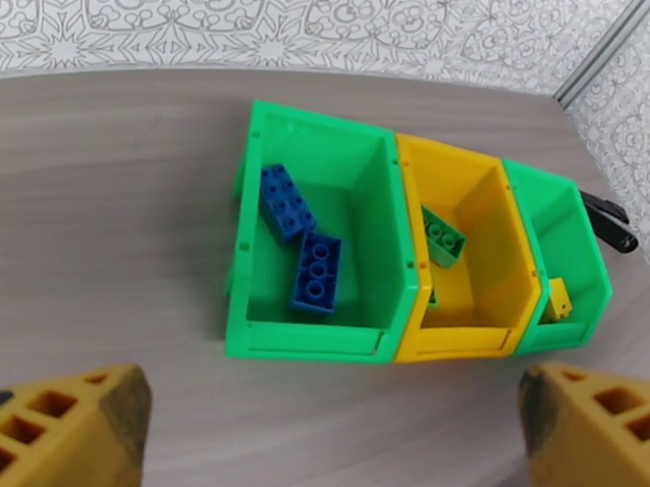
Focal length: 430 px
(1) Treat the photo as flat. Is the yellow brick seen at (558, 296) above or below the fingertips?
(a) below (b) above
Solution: (b) above
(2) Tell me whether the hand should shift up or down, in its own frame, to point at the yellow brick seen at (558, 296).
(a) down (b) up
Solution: (a) down
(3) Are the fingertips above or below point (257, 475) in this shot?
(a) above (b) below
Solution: (a) above
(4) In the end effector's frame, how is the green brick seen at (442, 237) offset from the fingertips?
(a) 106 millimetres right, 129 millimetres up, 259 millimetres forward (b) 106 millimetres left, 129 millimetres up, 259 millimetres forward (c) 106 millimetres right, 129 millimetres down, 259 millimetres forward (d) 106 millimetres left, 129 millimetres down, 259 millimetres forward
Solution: (c) 106 millimetres right, 129 millimetres down, 259 millimetres forward
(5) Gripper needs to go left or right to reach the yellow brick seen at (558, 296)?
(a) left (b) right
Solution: (b) right
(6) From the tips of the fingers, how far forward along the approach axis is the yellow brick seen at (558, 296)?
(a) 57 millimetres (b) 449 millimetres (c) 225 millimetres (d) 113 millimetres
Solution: (c) 225 millimetres
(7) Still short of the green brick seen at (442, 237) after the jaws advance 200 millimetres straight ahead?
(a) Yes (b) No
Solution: (a) Yes
